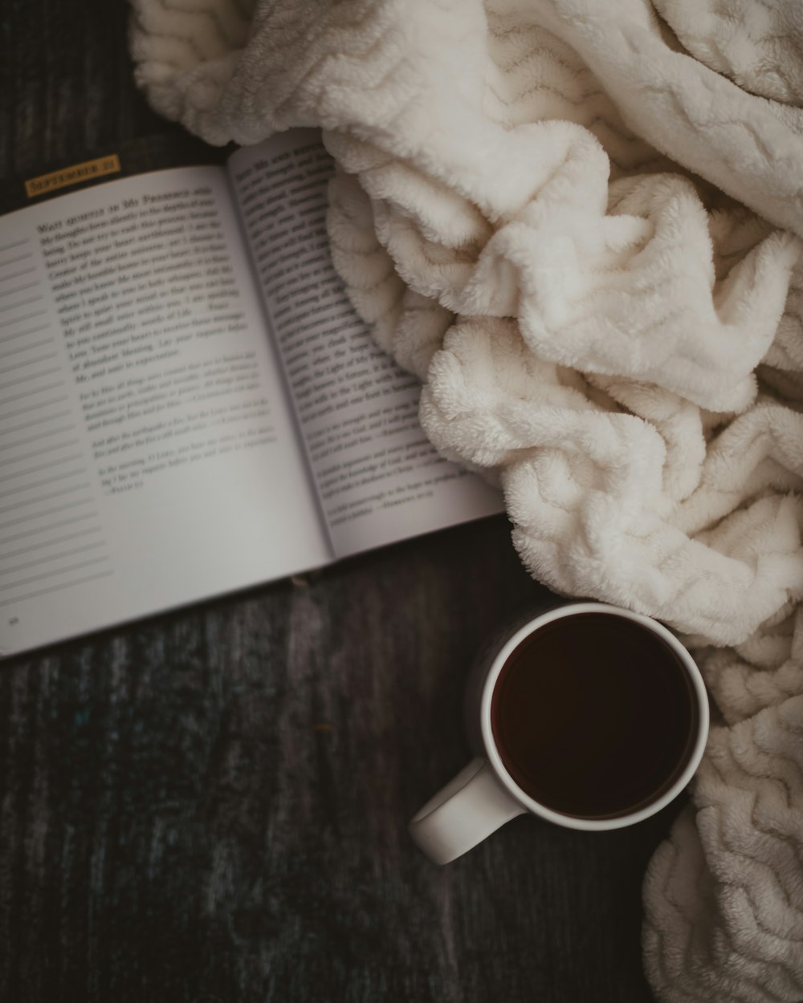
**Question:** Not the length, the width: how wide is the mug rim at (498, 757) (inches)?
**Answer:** That'd be about 3.3 inches.

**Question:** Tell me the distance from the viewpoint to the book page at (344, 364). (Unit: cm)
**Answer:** It's 40.0 centimeters away.

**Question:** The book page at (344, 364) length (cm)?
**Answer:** Somewhere around 18.0 centimeters.

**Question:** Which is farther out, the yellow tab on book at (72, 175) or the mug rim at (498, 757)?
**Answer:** My answer is the yellow tab on book.

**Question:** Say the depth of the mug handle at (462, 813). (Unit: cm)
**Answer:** Approximately 34.1 centimeters.

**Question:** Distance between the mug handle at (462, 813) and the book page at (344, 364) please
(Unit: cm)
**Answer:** 18.9 centimeters

